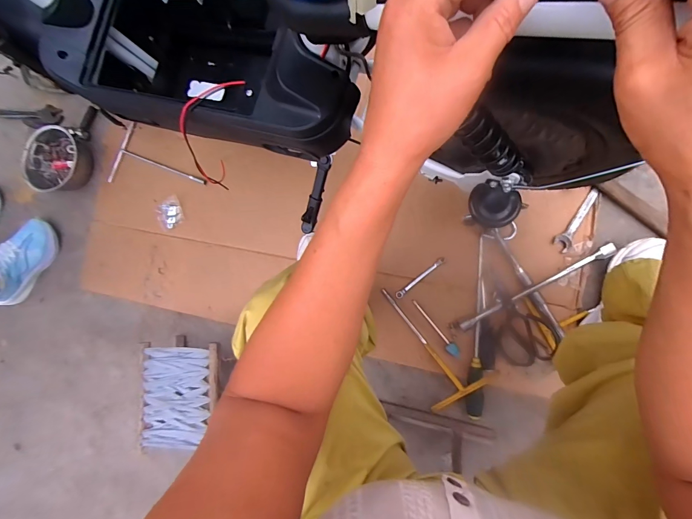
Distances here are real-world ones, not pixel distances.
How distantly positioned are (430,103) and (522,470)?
443 mm

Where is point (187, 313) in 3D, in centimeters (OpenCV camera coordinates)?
(-42.6, 14.5, 91.5)

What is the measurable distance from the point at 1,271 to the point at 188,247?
53.5 centimetres

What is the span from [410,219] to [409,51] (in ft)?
2.029

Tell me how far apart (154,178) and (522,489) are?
1.057 m

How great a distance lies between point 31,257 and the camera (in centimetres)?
98.1

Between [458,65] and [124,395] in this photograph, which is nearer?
[458,65]

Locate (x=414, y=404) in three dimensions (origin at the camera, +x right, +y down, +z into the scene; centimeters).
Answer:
(15.6, 33.4, 78.3)

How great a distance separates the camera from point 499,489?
0.423 meters

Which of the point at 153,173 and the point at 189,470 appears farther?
the point at 153,173

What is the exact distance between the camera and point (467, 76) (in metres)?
0.183

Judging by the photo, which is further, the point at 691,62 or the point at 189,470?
the point at 189,470

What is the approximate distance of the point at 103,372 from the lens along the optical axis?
0.889 metres

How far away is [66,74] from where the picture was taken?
56.6 centimetres

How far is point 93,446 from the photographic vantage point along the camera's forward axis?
0.935 metres

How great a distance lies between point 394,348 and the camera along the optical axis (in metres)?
0.789

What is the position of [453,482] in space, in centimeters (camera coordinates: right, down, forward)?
(8.9, 18.5, 28.2)

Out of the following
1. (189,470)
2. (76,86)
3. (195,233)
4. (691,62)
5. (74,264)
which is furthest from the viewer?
(74,264)

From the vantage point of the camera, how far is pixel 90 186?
1.013 metres

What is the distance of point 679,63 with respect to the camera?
0.497 ft

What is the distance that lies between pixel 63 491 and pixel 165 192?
34.62 inches

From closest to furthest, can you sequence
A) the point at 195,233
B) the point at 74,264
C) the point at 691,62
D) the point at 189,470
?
the point at 691,62
the point at 189,470
the point at 195,233
the point at 74,264

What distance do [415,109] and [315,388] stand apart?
0.208 m
